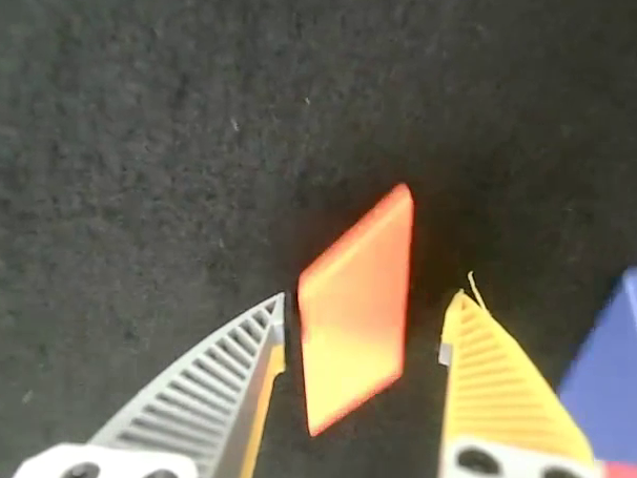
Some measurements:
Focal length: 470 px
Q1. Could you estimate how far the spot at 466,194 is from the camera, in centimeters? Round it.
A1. I'd estimate 11 cm.

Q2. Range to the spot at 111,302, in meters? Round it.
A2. It's roughly 0.12 m from the lens.

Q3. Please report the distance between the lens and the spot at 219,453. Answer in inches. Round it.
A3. Roughly 3 in from the viewpoint.

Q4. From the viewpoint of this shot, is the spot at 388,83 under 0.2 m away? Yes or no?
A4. Yes

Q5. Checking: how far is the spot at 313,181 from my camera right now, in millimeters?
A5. Depth: 106 mm.

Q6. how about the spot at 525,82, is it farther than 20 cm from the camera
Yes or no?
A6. No

